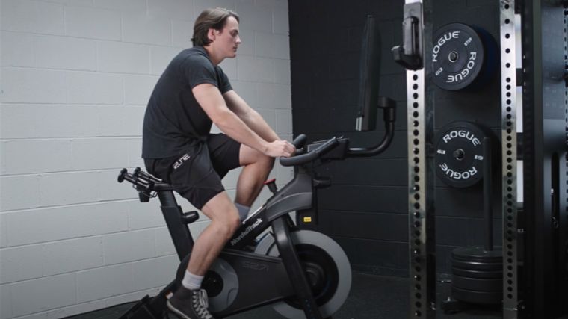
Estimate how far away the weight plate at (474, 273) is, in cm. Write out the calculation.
Edges: (452, 273), (502, 274)
Real size ≈ 28.4 cm
Apparent size = √((502 - 452)² + (274 - 273)²) = 50 px
Focal length ≈ 590 px
Depth = focal length × real size / apparent size = 590 × 28.4 / 50 = 335.1 cm
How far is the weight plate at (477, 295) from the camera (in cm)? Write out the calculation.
Edges: (452, 294), (502, 297)
Real size ≈ 28.3 cm
Apparent size = √((502 - 452)² + (297 - 294)²) = 50 px
Depth = focal length × real size / apparent size = 590 × 28.3 / 50 = 333.9 cm
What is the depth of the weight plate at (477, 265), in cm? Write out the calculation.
Edges: (451, 265), (502, 266)
Real size ≈ 28.7 cm
Apparent size = √((502 - 451)² + (266 - 265)²) = 51 px
Depth = focal length × real size / apparent size = 590 × 28.7 / 51 = 332.0 cm
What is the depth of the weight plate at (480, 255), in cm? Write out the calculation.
Edges: (451, 254), (502, 256)
Real size ≈ 29.5 cm
Apparent size = √((502 - 451)² + (256 - 254)²) = 51 px
Depth = focal length × real size / apparent size = 590 × 29.5 / 51 = 341.3 cm
